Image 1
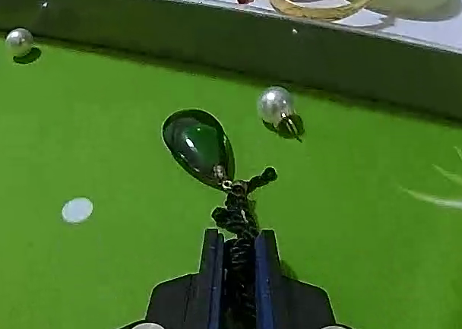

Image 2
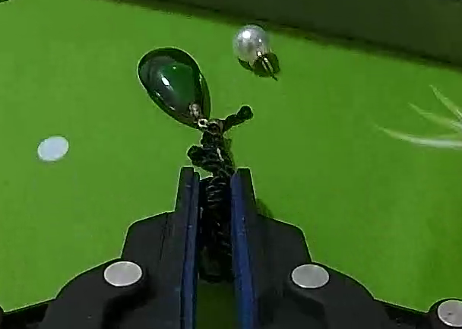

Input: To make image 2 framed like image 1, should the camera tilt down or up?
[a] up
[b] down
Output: a
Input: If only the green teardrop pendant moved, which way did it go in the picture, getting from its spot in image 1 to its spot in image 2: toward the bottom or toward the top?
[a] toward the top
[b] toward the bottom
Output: a
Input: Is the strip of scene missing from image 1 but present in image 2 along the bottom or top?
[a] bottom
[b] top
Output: a
